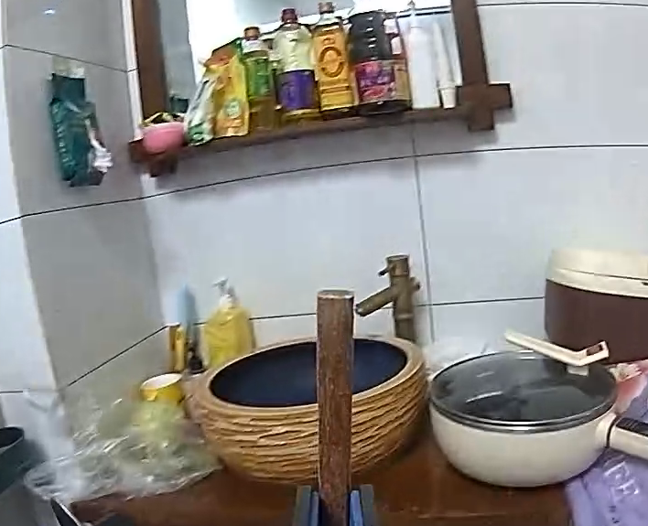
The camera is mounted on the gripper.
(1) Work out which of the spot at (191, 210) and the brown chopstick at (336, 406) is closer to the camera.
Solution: brown chopstick at (336, 406)
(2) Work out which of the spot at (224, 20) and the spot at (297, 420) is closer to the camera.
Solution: spot at (297, 420)
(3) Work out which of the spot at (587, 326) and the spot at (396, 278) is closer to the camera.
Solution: spot at (587, 326)
